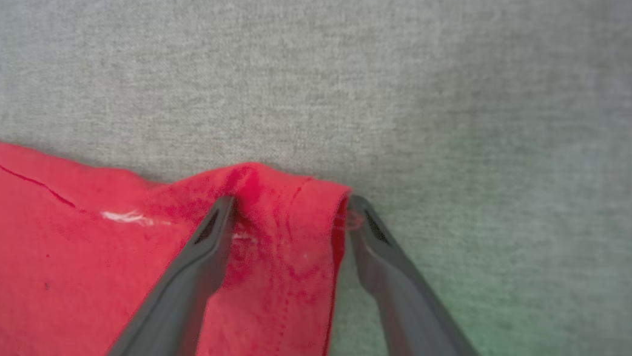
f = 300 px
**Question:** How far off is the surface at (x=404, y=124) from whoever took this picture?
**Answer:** Roughly 3.5 in.

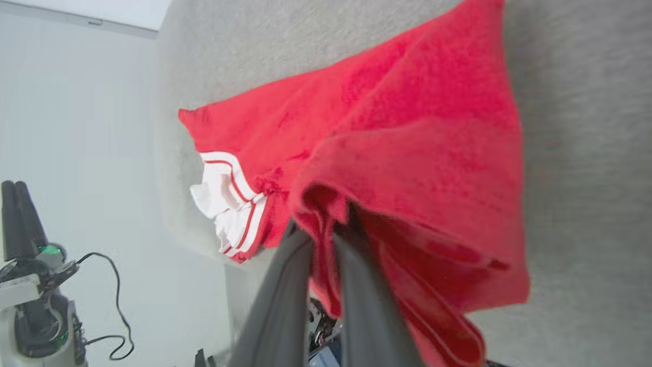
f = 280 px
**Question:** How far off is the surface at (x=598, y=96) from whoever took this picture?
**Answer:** Roughly 4.1 in.

